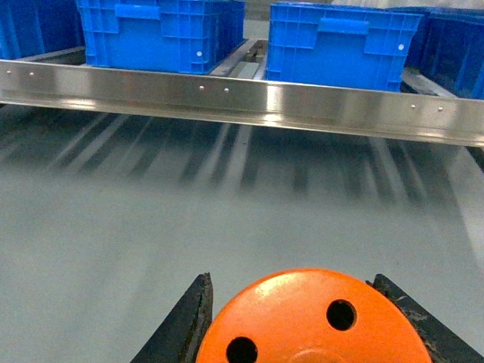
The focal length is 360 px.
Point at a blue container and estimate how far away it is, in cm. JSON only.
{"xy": [322, 44], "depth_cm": 81.0}
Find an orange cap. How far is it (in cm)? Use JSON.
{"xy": [309, 351], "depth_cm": 6.7}
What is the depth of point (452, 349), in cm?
7.2
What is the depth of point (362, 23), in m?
0.778
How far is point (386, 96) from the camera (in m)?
0.753
